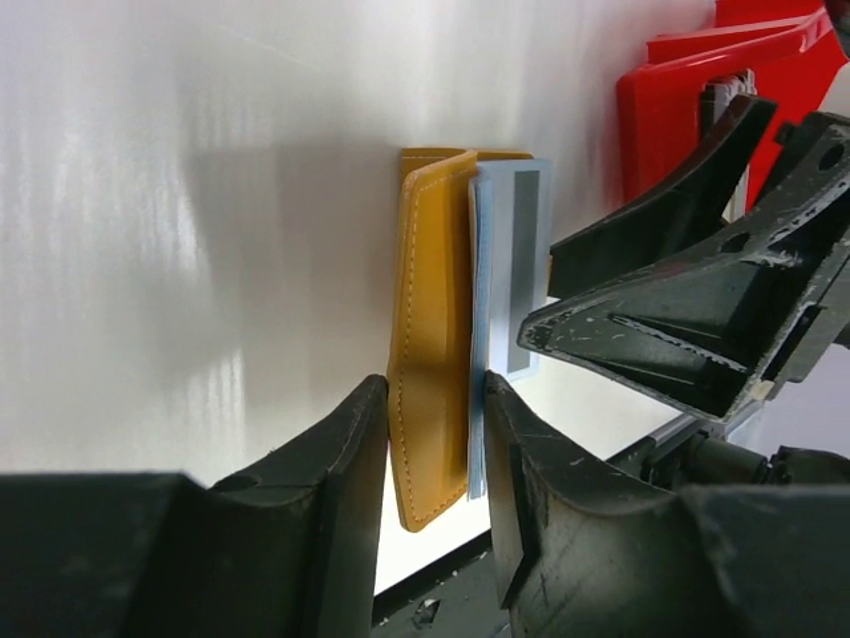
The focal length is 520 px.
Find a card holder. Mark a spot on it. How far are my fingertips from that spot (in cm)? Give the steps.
Where the fingertips would meet: at (435, 386), depth: about 14.9 cm
Card holder: at (432, 318), depth: about 14.9 cm
Forward = object depth - fingertip depth = 14.9 - 14.9 = 0.0 cm
Right of the fingertips: about -0.1 cm
Down from the fingertips: about -2.0 cm
Distance = sqrt(forward^2 + right^2 + down^2) = sqrt(0.0^2 + (-0.1)^2 + (-2.0)^2) = 2.0 cm
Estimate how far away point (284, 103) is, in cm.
14.7
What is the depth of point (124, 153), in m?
0.122
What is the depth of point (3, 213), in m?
0.110
